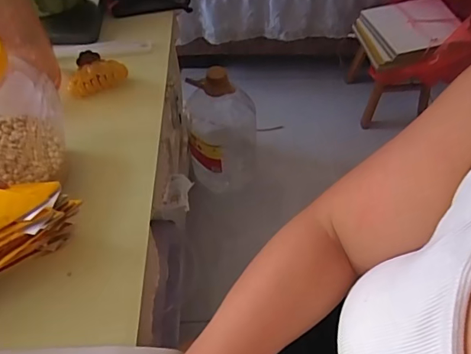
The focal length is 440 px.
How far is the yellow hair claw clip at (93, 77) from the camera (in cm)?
64.8
